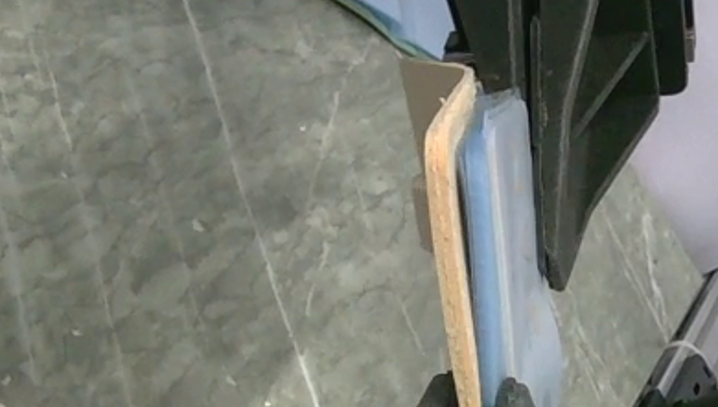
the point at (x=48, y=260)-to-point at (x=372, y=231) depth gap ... 0.122 metres.
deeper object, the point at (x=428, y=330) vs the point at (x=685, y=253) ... The point at (x=685, y=253).
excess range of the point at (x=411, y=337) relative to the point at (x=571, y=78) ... 0.209 metres.
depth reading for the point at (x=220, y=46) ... 0.420 metres.
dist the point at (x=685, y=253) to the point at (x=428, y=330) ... 0.406 metres.
